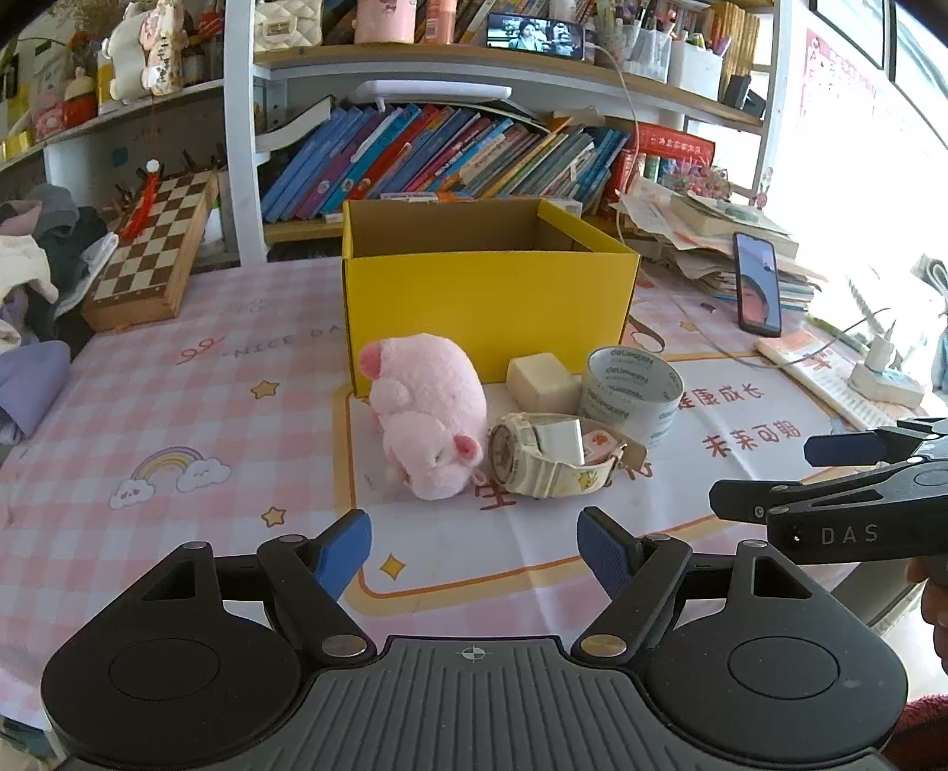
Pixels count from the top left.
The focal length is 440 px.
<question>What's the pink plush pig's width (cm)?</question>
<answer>6.6 cm</answer>
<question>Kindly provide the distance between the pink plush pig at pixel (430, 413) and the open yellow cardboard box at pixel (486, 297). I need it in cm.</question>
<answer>11.4 cm</answer>
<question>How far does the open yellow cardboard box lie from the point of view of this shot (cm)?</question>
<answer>32.1 cm</answer>
